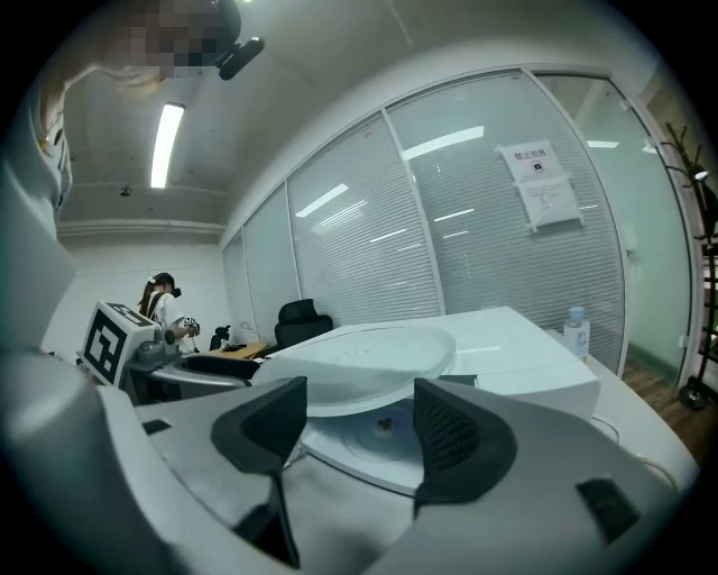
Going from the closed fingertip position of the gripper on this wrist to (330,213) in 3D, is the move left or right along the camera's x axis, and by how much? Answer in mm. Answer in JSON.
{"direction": "left", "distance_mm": 202}

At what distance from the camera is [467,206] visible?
0.709 meters

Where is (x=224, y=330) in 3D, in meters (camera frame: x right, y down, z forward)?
(-2.017, 0.592, 2.121)

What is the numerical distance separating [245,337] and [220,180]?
101.40 inches

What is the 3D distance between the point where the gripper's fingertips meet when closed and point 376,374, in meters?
0.086

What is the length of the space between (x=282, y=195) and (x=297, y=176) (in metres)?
0.261

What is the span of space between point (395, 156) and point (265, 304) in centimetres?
182.7

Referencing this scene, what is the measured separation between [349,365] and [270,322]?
1.798m

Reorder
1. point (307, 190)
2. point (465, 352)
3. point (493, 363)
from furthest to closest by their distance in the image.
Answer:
point (307, 190) → point (465, 352) → point (493, 363)

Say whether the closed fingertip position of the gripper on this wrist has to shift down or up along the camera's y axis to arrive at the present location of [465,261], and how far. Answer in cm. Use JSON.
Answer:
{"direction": "up", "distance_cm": 20.3}

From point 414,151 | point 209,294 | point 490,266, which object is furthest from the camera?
point 209,294

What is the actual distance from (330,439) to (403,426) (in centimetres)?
16.2

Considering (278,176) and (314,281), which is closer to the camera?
(314,281)

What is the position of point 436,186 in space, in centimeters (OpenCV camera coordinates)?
(41.6, -55.8, 77.4)

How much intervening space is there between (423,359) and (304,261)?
4.297ft

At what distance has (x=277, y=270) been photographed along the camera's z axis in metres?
1.553

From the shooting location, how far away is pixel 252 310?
1941mm

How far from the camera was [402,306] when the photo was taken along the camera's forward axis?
952 millimetres

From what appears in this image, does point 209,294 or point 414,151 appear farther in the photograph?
point 209,294

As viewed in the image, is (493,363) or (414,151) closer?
(493,363)

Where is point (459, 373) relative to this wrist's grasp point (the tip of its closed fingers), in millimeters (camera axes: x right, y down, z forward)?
(102, 25, 31)

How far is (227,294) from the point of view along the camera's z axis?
247.9 cm

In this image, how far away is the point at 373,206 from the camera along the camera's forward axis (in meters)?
0.987

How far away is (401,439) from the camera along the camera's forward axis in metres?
0.269

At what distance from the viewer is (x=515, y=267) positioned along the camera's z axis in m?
0.622

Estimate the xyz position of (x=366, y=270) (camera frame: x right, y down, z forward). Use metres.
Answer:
(0.045, -0.133, 1.052)

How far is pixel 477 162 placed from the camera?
637mm
